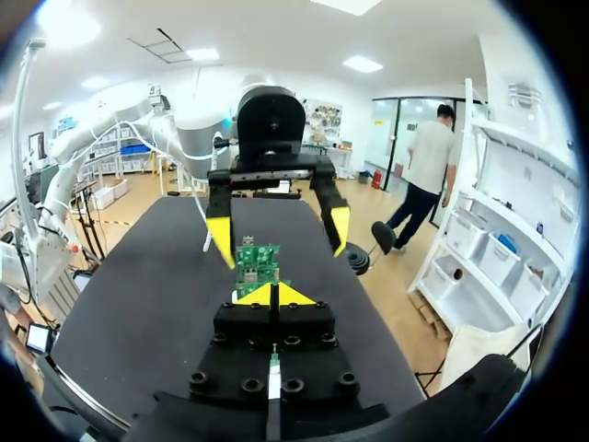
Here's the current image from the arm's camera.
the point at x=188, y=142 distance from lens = 308 millimetres.
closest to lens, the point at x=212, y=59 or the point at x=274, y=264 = The point at x=274, y=264.
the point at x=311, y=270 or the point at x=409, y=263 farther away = The point at x=409, y=263.
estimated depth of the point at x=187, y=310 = 308 millimetres.
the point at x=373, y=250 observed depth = 1886 millimetres.
